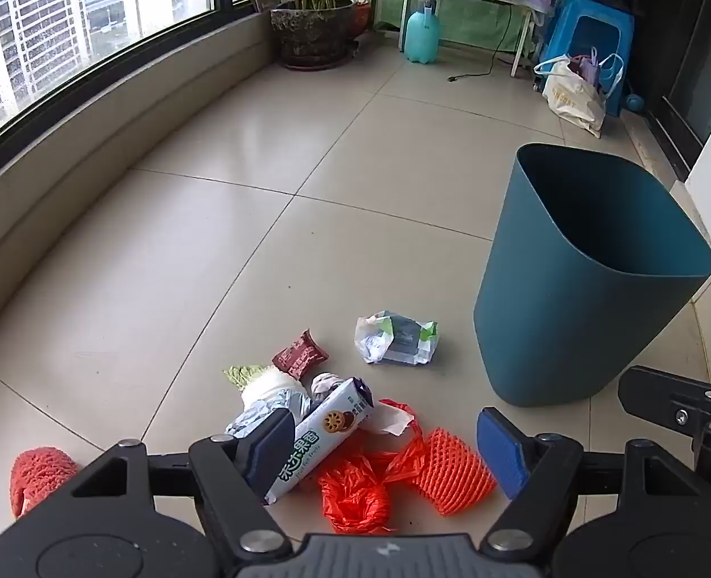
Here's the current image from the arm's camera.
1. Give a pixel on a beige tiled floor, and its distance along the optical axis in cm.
(289, 176), 86 centimeters
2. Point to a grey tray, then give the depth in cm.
I don't see a grey tray.
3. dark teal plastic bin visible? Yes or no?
yes
